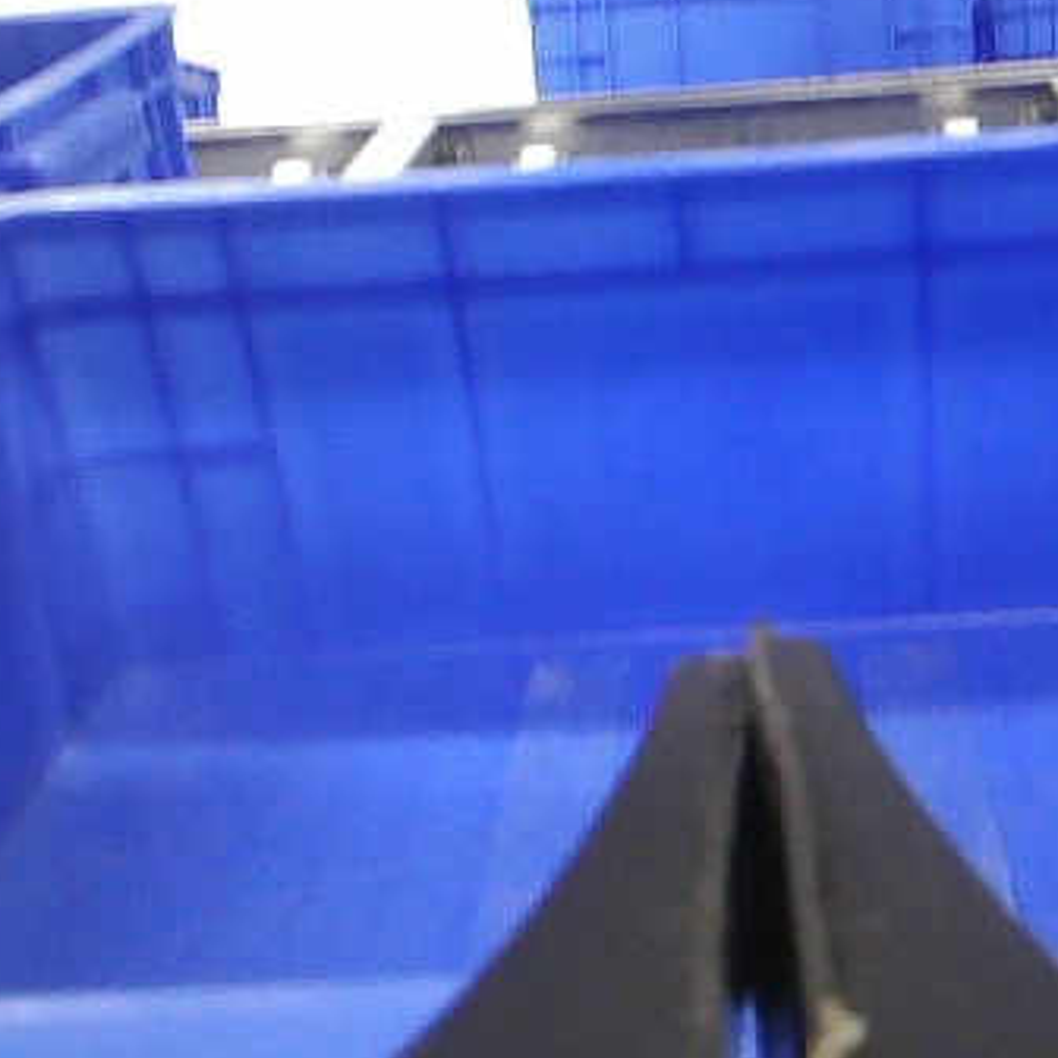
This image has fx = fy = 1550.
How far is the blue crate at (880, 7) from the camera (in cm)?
151.1
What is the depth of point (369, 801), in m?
0.449
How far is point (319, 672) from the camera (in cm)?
50.5
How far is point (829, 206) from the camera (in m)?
0.448
